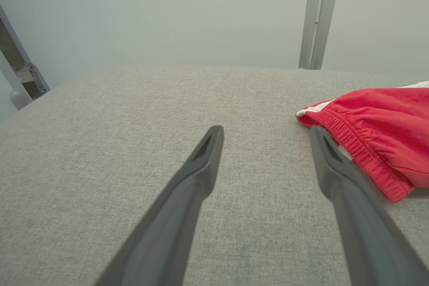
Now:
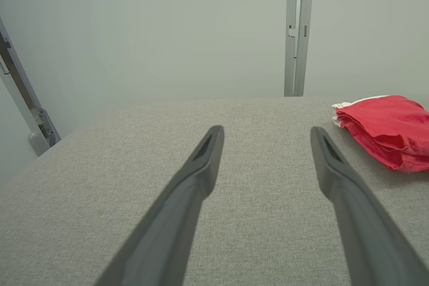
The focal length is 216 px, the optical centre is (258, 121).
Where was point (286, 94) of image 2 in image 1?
[301, 64]
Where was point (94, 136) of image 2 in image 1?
[58, 105]
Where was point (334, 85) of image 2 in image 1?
[360, 58]
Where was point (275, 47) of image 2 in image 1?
[293, 5]
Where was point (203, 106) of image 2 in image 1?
[196, 74]
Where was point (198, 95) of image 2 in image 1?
[199, 59]
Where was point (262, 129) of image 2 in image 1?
[267, 113]
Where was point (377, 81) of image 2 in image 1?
[412, 58]
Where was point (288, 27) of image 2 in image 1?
out of view
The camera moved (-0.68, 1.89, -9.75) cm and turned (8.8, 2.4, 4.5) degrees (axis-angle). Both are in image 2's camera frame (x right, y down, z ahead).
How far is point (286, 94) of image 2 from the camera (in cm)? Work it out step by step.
In image 1: (301, 64)
Lens distortion: small
With the camera's turn undone = (301, 64) rotated by (-8.8, -2.4, -4.5) degrees = (287, 96)
Shift in y = 96 - 94 = 2 px, too small to triangulate
Depth by eye ≈ 85.4 cm
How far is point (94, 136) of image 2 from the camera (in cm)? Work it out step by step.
In image 1: (58, 105)
Lens distortion: too large to triangulate
Depth by eye ≈ 39.7 cm
